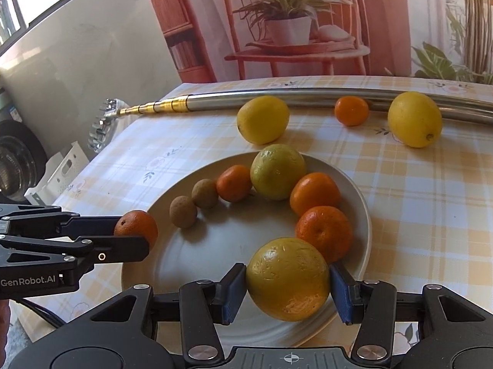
**If the yellow-green fruit at <287, 273> and the big lemon at <263, 116> were lined up directly in front of the lens without changing how far each is from it, which would stay fully visible, the big lemon at <263, 116> or the yellow-green fruit at <287, 273>?**
the yellow-green fruit

**If a printer prints this photo starting from its top edge, which of the yellow-green fruit at <287, 273> or the big lemon at <263, 116> gets printed first?**
the big lemon

**Would a student be correct in claiming the camera is closer to the yellow-green fruit at <287, 273> than to the big lemon at <263, 116>?**
yes

